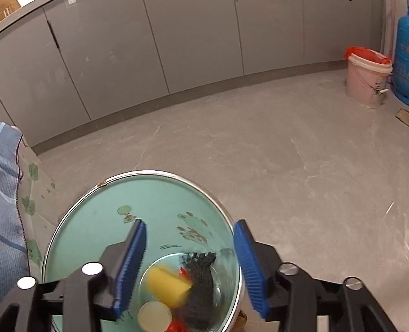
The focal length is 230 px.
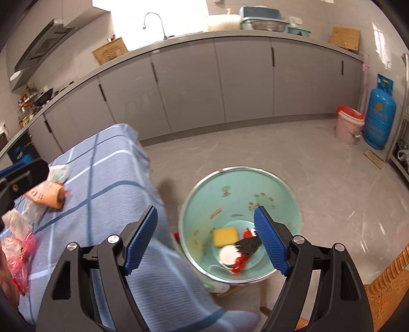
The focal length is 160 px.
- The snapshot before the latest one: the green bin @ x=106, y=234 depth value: 28.6 centimetres
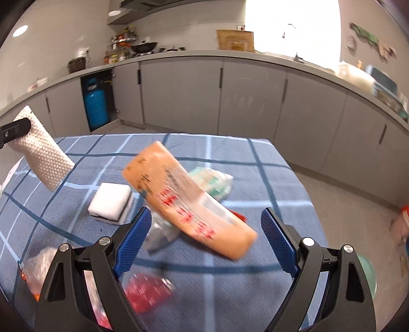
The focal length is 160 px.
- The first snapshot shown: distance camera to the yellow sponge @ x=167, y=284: 29.9 centimetres
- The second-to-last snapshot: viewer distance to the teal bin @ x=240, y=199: 38.6 centimetres
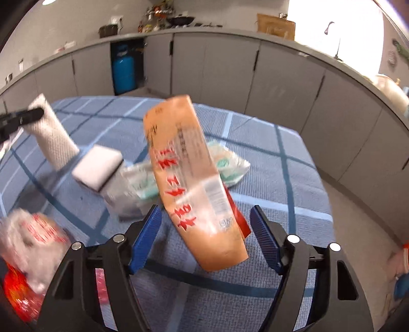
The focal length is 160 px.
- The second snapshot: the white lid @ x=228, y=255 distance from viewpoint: 32.7 centimetres
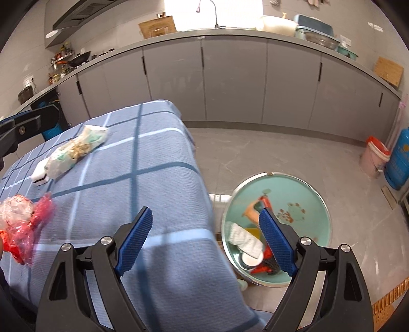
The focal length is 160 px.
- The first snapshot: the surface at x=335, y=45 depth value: 114.1 centimetres
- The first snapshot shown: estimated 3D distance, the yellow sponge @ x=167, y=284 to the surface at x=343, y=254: 49.8 centimetres
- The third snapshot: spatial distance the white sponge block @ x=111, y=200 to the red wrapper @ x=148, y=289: 13.1 centimetres
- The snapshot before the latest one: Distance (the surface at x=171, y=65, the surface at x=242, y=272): 158.8 centimetres
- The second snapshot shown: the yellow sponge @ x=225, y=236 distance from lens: 41.8 centimetres
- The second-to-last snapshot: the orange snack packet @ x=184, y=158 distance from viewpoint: 12.5 centimetres
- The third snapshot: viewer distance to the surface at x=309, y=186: 96.5 centimetres
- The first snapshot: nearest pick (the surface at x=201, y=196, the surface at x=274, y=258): The surface at x=274, y=258
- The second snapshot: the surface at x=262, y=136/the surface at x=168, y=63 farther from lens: The surface at x=262, y=136
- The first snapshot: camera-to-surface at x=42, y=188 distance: 49.4 centimetres
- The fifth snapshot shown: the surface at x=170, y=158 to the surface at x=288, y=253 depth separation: 15.9 centimetres
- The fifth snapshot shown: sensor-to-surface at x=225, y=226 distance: 26.0 centimetres
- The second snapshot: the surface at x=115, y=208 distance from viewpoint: 17.5 centimetres
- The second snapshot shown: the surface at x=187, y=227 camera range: 27.8 centimetres
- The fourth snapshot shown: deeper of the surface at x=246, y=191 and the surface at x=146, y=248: The surface at x=246, y=191
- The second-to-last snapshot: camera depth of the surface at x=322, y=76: 58.6 centimetres
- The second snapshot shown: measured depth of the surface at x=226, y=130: 123.2 centimetres
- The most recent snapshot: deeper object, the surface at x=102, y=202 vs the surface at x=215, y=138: The surface at x=215, y=138
